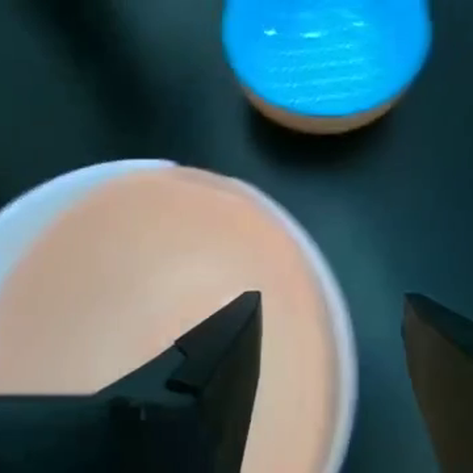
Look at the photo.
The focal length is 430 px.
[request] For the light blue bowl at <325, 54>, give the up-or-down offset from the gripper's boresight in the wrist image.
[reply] Nudge it 2.7 inches up.
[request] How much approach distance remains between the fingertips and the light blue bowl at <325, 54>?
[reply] 6.8 inches from the fingertips.
